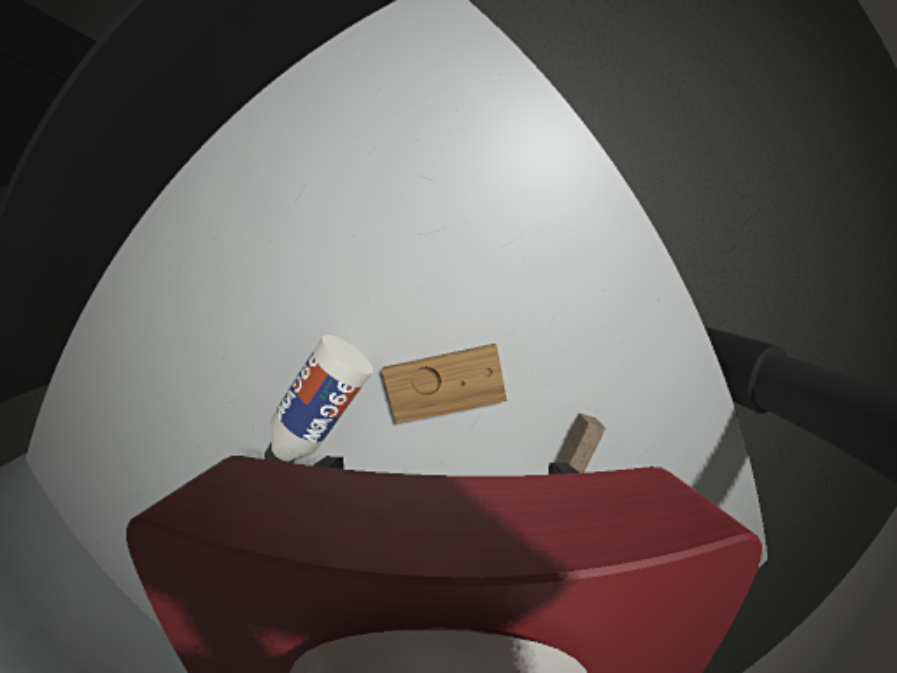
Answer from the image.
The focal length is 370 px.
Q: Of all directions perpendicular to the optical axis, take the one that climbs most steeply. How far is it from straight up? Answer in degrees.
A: 80
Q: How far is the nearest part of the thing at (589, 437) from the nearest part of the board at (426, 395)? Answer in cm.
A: 7.9
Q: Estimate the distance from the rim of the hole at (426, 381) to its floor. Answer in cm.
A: 0.8
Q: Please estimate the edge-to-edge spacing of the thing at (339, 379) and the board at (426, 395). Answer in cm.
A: 0.9
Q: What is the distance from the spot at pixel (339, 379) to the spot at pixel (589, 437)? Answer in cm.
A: 23.5
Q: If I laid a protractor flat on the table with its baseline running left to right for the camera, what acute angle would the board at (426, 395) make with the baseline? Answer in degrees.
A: 12
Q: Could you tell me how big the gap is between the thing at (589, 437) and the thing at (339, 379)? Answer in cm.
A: 20.4
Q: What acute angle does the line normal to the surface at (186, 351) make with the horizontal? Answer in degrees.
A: 90
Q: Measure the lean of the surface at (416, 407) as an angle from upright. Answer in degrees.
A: 90
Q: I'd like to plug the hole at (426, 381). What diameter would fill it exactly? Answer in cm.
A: 2.7
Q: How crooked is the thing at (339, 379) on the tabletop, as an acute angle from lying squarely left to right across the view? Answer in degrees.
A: 52
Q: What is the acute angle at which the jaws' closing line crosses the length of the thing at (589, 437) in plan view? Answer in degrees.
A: 73
